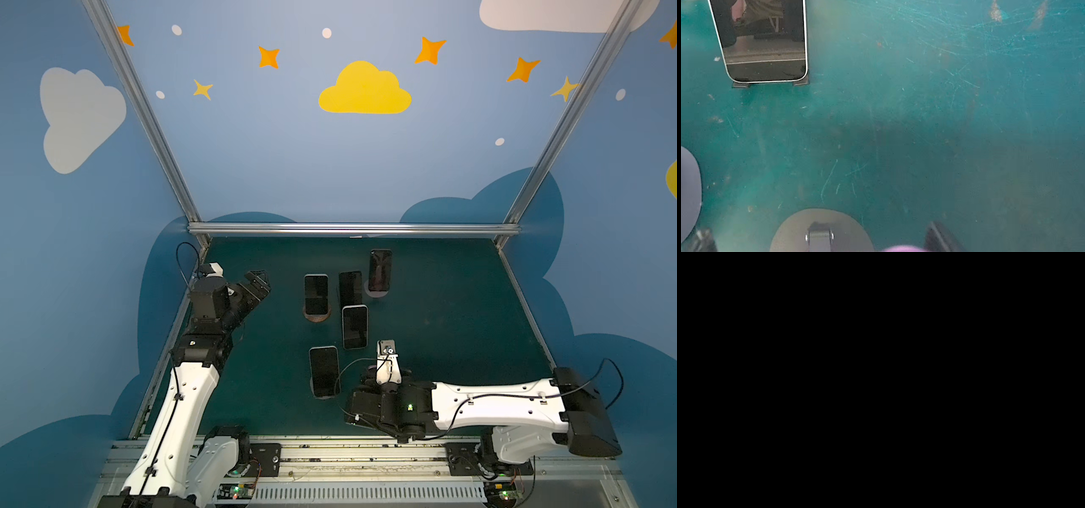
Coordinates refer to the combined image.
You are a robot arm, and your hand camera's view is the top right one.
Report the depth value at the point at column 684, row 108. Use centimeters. 22.0 centimeters
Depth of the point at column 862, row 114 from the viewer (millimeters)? 258 millimeters
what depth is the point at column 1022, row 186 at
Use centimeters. 27.2 centimeters
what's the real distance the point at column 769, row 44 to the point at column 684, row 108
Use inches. 4.1 inches
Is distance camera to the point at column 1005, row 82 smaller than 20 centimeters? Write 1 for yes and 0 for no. 0
